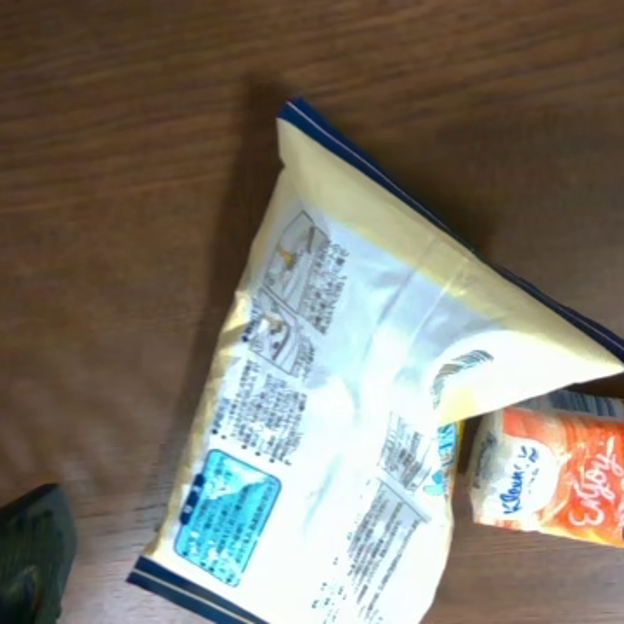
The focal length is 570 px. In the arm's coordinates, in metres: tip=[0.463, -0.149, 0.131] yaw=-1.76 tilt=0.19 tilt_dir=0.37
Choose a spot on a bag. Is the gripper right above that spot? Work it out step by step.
Bag: pixel (389, 337)
Going straight down, the gripper lands at: (377, 350)
Error right in the picture ≈ 0.004 m
Error up in the picture ≈ 0.005 m
Picture right, in the arm's axes = (cos(yaw), sin(yaw)) = (cos(-1.76), sin(-1.76)) = (-0.188, -0.982)
Picture up, in the arm's axes = (-sin(yaw), cos(yaw)) = (0.982, -0.188)
Move = error right · picture right + error up · picture up = 0.004 · (-0.188, -0.982) + 0.005 · (0.982, -0.188) = (0.004, -0.005) m
Goal = tip + move = (0.463, -0.149) + (0.004, -0.005) = (0.467, -0.154) m
Distance to move = √(0.004² + (-0.005)²) = 0.006 m
Lined up (within 0.02 m)? 0.006 < 0.02, so yes
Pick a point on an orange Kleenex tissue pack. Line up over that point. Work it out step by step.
Orange Kleenex tissue pack: pixel (569, 448)
Going straight down, the gripper lands at: (377, 350)
Error right in the picture ≈ 0.070 m
Error up in the picture ≈ -0.047 m
Picture right, in the arm's axes = (cos(yaw), sin(yaw)) = (cos(-1.76), sin(-1.76)) = (-0.188, -0.982)
Picture up, in the arm's axes = (-sin(yaw), cos(yaw)) = (0.982, -0.188)
Move = error right · picture right + error up · picture up = 0.070 · (-0.188, -0.982) + (-0.047) · (0.982, -0.188) = (-0.059, -0.060) m
Goal = tip + move = (0.463, -0.149) + (-0.059, -0.060) = (0.404, -0.209) m
Distance to move = √((-0.059)² + (-0.060)²) = 0.084 m
Already lined up (within 0.02 m)? 0.084 ≥ 0.02, so no
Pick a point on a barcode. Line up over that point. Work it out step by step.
Barcode: pixel (591, 406)
Going straight down, the gripper lands at: (377, 350)
Error right in the picture ≈ 0.080 m
Error up in the picture ≈ -0.035 m
Picture right, in the arm's axes = (cos(yaw), sin(yaw)) = (cos(-1.76), sin(-1.76)) = (-0.188, -0.982)
Picture up, in the arm's axes = (-sin(yaw), cos(yaw)) = (0.982, -0.188)
Move = error right · picture right + error up · picture up = 0.080 · (-0.188, -0.982) + (-0.035) · (0.982, -0.188) = (-0.049, -0.072) m
Goal = tip + move = (0.463, -0.149) + (-0.049, -0.072) = (0.414, -0.221) m
Distance to move = √((-0.049)² + (-0.072)²) = 0.087 m
Already lined up (within 0.02 m)? 0.087 ≥ 0.02, so no
